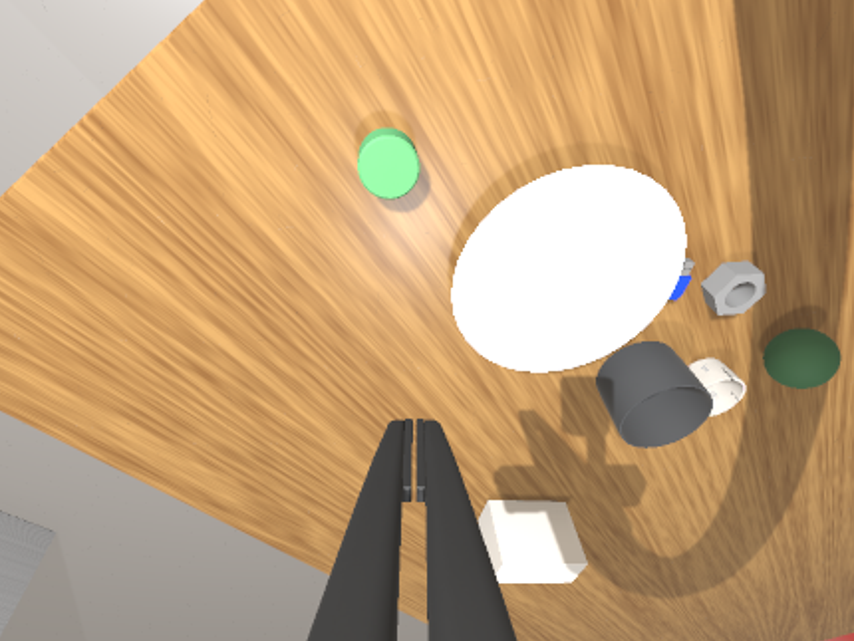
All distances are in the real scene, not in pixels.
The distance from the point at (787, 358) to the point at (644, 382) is 13 centimeters.
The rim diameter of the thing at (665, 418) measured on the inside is 8 centimeters.
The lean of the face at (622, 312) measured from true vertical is 69 degrees.
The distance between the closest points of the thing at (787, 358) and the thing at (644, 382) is 7 centimeters.
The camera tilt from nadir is 36 degrees.
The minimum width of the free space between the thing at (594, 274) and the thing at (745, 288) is 4 centimeters.
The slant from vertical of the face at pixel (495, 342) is 70 degrees.
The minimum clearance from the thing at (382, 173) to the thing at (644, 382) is 25 centimeters.
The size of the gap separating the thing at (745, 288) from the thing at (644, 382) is 5 centimeters.
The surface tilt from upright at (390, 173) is 90 degrees.
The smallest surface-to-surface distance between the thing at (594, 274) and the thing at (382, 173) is 5 centimeters.
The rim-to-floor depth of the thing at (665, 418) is 5 centimeters.
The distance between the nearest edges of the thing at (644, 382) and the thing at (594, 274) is 2 centimeters.
